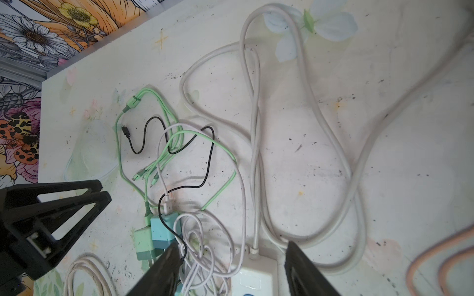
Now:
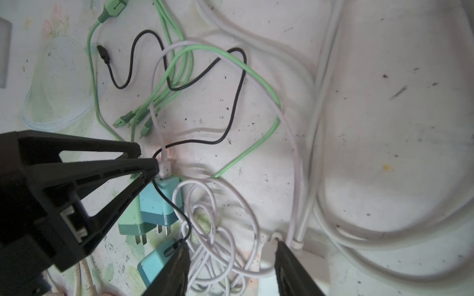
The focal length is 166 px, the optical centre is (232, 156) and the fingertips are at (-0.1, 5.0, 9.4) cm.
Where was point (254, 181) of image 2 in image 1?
[227, 210]
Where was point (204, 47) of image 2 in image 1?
[189, 126]
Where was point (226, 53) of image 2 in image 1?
[200, 131]
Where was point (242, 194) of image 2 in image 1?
[220, 220]
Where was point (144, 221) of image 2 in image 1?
[154, 248]
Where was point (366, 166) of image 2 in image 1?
[290, 193]
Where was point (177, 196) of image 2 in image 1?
[176, 226]
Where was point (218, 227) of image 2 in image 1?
[204, 245]
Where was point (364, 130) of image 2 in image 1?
[285, 171]
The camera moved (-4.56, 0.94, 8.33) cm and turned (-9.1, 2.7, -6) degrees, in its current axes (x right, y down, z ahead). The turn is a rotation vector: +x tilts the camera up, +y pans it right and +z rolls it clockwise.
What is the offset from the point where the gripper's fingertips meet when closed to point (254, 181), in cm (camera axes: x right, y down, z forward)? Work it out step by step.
Same point in image 1: (227, 210)
Lens distortion: small
With the camera's turn undone = (227, 210) rotated by (9.1, -2.7, 6) degrees = (215, 181)
Parallax in x = 215 - 254 = -39 px
Pixels from centre = 215 - 232 = -17 px
Depth = (focal length * move right - pixels from centre * move ahead) / parallax = (166 * (-4.56) - (-17) * 8.33) / (-39) = (-756.96 - (-141.61)) / (-39) = -615.35 / (-39) = 15.8 cm
Right of the camera: about 2.1 cm
Down from the camera: about 2.2 cm
From the fingertips = (right, down, depth) - fingertips = (2.1, 2.2, 15.8) - (-0.1, 5.0, 9.4) = (2.2, -2.8, 6.4) cm
Is that point where the fingertips would close? no
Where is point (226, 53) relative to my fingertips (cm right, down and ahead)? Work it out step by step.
Same point in image 1: (200, 131)
Lens distortion: small, but non-square pixels can throw off triangulation
Depth: about 15.5 cm
Right of the camera: about -0.5 cm
Down from the camera: about -9.0 cm
From the fingertips = (right, down, depth) - fingertips = (-0.5, -9.0, 15.5) - (-0.1, 5.0, 9.4) = (-0.4, -14.0, 6.1) cm
Is that point where the fingertips would close? no
